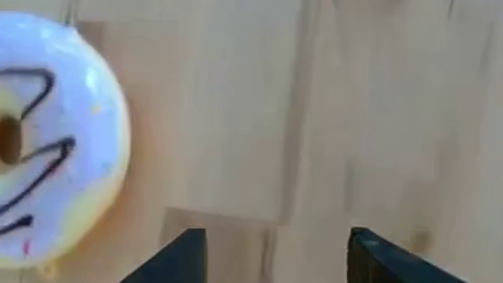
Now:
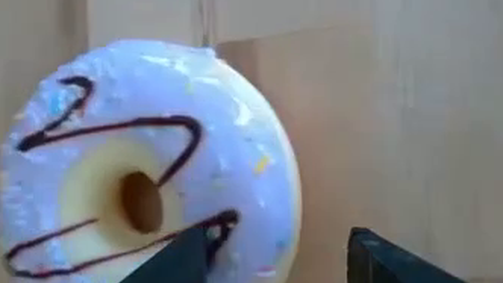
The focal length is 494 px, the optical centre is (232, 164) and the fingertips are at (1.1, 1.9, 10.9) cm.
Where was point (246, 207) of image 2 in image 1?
[82, 136]
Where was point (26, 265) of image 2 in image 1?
out of view
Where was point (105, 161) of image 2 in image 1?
out of view
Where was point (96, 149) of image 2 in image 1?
out of view
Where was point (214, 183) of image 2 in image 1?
[60, 119]
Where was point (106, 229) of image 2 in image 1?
out of view
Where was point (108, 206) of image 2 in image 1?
out of view
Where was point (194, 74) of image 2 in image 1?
[55, 41]
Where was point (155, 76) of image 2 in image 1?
[23, 37]
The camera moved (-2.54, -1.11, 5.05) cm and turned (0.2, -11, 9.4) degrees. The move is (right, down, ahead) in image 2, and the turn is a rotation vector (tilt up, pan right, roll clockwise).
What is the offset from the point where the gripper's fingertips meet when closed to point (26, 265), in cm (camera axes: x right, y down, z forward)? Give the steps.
Match in image 1: out of view, so can't triangulate
Depth by eye ≈ 12.2 cm
Right of the camera = (x - centre x) · depth / focal length = (26 - 232) · 12.2 / 494 = -5.1 cm
Down from the camera = (y - centre y) · depth / focal length = (265 - 164) · 12.2 / 494 = 2.5 cm
Offset = (right, down, depth) - fingertips = (-5.1, 2.5, 12.2) - (1.1, 1.9, 10.9) = (-6.2, 0.6, 1.3) cm
If I closed now, would that point be between the fingertips? no
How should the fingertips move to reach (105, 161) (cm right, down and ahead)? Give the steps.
Match in image 1: out of view, so can't triangulate
Depth by eye ≈ 11.8 cm
Right of the camera = (x - centre x) · depth / focal length = (105 - 232) · 11.8 / 494 = -3.0 cm
Down from the camera = (y - centre y) · depth / focal length = (161 - 164) · 11.8 / 494 = -0.1 cm
Offset = (right, down, depth) - fingertips = (-3.0, -0.1, 11.8) - (1.1, 1.9, 10.9) = (-4.1, -2.0, 0.9) cm
If I closed now, would that point be between the fingertips? maybe
